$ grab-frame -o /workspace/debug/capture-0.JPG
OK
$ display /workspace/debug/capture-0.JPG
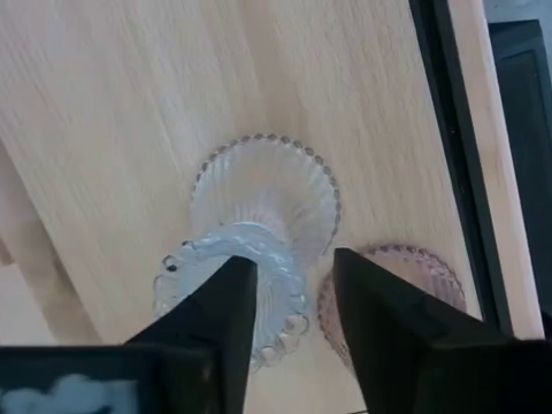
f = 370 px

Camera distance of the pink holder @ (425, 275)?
I'd estimate 6.7 in.
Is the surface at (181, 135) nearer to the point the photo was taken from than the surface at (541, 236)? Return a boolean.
True
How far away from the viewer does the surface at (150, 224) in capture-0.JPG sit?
I'd say 7.2 in.
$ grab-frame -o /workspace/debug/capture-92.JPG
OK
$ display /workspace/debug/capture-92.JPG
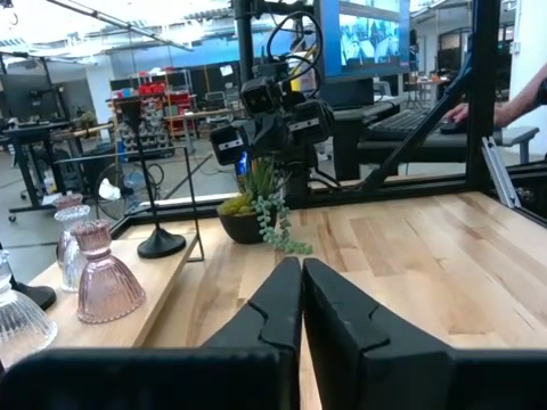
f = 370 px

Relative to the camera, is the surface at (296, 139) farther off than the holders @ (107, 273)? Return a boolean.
True
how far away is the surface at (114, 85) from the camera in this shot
Around 167.7 in.
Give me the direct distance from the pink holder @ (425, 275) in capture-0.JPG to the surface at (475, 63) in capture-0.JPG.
4.1 in or so.
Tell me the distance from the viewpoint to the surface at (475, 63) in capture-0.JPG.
7.1 in from the camera.
